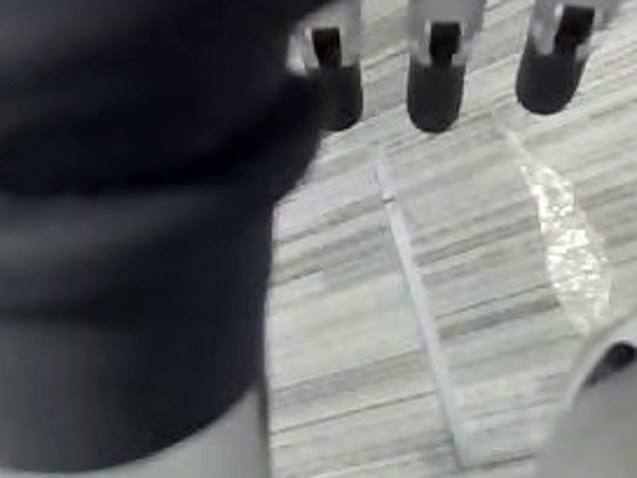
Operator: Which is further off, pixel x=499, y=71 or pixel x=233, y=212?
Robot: pixel x=499, y=71
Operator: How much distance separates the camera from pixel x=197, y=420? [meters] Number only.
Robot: 0.065
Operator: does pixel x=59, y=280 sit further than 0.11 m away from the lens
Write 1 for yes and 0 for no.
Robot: 0
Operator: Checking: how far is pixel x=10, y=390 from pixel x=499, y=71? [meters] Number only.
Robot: 0.598
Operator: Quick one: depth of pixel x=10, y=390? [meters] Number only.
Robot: 0.058
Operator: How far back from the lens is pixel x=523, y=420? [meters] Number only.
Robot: 0.601
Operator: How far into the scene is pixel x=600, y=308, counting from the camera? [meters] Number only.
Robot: 0.566
